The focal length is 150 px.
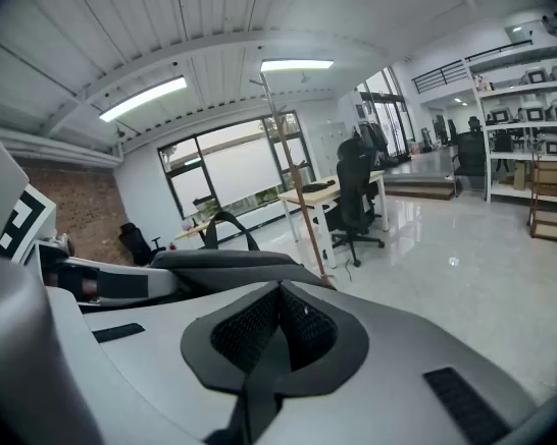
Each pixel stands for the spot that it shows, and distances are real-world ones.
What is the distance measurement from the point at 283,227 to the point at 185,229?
1.673 meters

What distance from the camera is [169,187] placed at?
281.6cm

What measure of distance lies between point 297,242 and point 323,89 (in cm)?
374.9

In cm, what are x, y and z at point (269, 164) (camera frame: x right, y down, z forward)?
(-20.4, -136.2, 343.0)

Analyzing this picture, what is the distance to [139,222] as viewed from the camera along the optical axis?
2.647 meters

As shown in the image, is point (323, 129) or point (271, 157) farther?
point (271, 157)

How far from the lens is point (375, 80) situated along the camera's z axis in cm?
333.7

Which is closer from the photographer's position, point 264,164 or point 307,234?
point 307,234

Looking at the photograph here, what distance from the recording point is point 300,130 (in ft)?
11.174

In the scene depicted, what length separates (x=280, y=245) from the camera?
88.57 inches

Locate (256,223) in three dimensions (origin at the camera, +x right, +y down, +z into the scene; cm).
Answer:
(-47.7, 2.5, 332.8)

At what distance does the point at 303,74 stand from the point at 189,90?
1.836 m

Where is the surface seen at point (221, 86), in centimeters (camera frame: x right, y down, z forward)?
(-94.4, -222.0, 187.1)

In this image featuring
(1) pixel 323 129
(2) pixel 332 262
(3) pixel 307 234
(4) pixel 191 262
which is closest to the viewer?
(4) pixel 191 262

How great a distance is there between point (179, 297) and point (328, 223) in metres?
1.359

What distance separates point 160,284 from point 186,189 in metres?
3.536

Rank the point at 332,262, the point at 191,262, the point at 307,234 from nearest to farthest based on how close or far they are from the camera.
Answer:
the point at 191,262 → the point at 332,262 → the point at 307,234

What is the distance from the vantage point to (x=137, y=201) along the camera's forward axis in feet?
8.350

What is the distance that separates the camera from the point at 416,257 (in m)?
1.059

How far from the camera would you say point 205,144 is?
289.4 centimetres

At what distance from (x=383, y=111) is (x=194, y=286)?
20.235 ft

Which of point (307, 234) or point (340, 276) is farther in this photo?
point (307, 234)

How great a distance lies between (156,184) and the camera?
264.0 cm
